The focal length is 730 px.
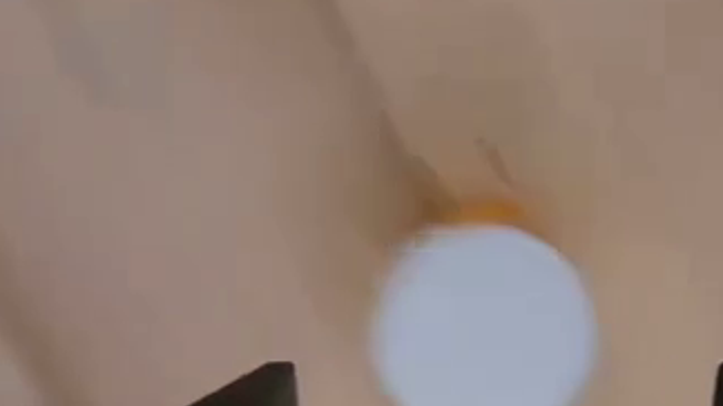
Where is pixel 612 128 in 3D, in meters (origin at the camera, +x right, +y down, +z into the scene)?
(0.070, -0.021, 0.196)

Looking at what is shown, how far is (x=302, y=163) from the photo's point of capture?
211 mm

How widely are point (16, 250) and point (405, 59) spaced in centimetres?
13.0

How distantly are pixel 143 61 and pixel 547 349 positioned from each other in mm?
140

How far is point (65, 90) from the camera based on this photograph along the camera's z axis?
219 mm

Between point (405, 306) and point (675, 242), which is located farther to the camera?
point (675, 242)

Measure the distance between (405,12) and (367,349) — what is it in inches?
3.83

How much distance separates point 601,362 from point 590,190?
0.052m

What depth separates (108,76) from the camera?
0.709 ft

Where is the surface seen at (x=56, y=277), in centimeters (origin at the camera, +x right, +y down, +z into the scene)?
(-9.1, 2.3, 22.8)

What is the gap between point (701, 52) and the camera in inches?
7.46

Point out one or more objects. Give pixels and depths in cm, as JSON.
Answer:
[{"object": "white cap", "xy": [485, 331], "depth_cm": 13.9}]

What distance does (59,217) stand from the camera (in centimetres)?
22.5

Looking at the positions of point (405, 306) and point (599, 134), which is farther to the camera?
point (599, 134)

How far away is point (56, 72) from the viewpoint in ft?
0.716

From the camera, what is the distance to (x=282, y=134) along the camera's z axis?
211 mm

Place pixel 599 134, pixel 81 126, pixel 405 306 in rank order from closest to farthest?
pixel 405 306 → pixel 599 134 → pixel 81 126

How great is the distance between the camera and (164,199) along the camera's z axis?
0.718ft
